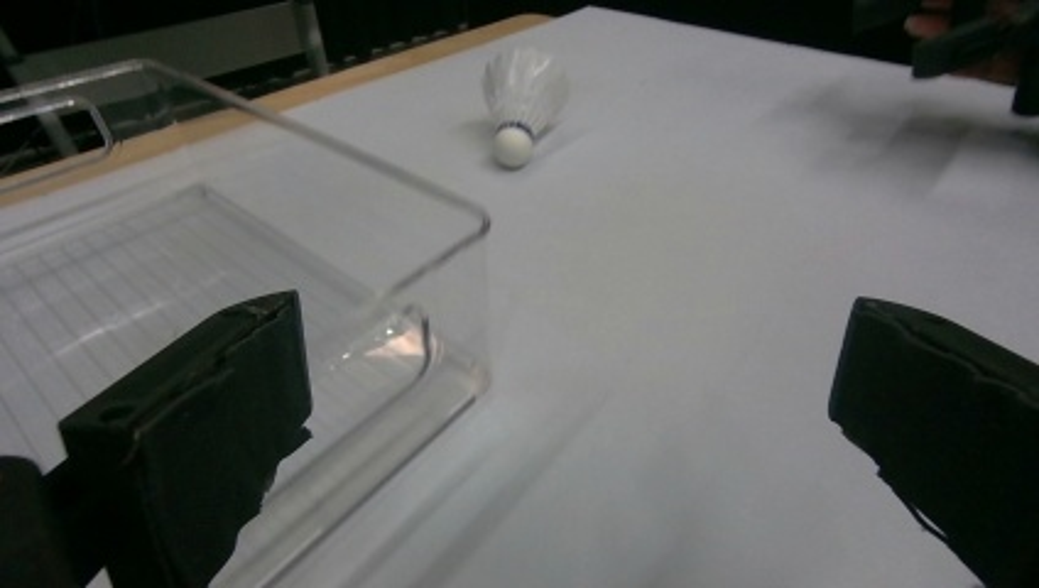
Query: The white feathered shuttlecock less wide than 0.1 metres?
Options: No | Yes
Result: Yes
Query: How far is the white feathered shuttlecock from me, looking through this camera?
Options: 0.177 metres | 0.043 metres | 0.087 metres | 0.361 metres
Result: 0.361 metres
